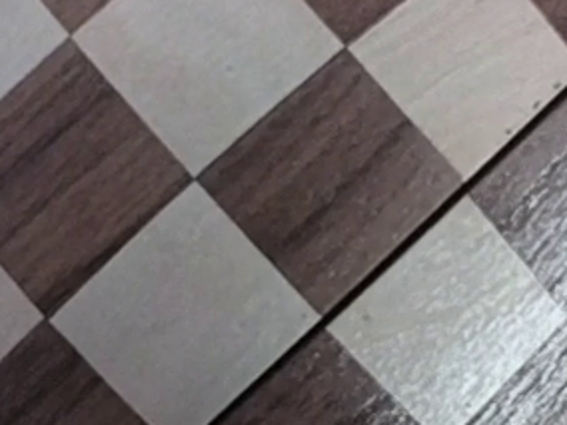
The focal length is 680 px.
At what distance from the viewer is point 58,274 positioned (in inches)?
3.86

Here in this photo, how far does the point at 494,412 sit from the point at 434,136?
0.151 feet

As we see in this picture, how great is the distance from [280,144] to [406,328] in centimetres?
3.4

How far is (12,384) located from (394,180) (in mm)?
67

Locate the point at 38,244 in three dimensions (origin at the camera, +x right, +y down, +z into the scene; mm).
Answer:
(-37, 4, 98)

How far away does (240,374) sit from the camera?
10.0 centimetres

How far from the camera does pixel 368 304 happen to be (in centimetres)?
10.2

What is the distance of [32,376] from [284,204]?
4.6cm

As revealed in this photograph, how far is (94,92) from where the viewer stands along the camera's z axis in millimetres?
99

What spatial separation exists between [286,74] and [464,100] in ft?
0.093

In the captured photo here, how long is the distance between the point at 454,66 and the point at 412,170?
18 mm

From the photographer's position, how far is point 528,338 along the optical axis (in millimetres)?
105

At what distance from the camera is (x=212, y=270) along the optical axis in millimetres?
100

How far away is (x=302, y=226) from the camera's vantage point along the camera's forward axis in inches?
4.00

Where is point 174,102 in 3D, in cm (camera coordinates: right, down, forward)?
(-1.6, -1.6, 10.0)

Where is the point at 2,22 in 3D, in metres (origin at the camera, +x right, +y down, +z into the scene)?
(-0.044, -0.029, 0.098)

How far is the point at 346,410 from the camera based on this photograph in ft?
0.335

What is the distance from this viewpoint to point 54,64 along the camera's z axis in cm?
9.9
